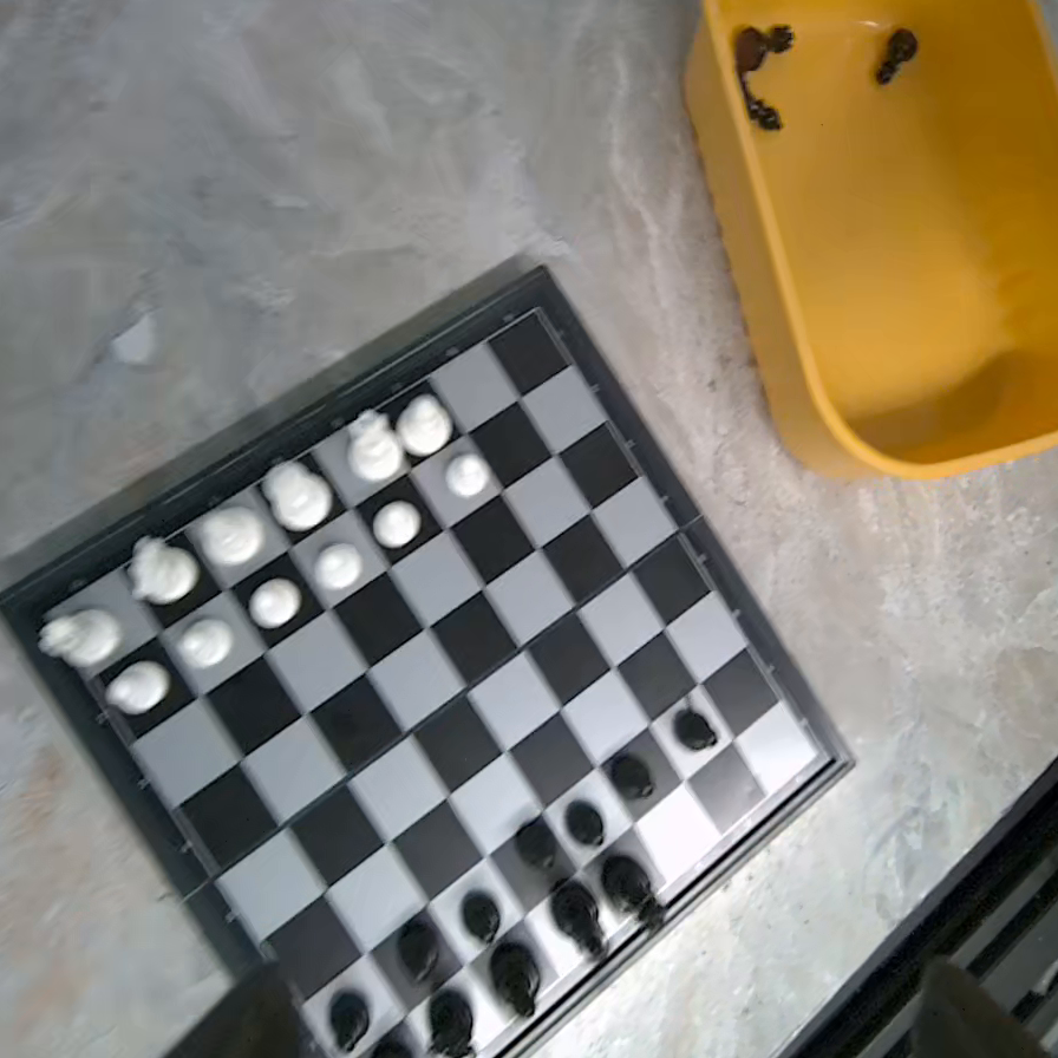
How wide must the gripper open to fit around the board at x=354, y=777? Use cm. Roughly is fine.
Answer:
24 cm
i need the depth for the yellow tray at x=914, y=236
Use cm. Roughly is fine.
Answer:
41 cm
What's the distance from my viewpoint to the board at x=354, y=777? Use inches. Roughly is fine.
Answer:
12 in
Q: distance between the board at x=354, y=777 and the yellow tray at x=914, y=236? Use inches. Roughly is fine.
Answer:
14 in
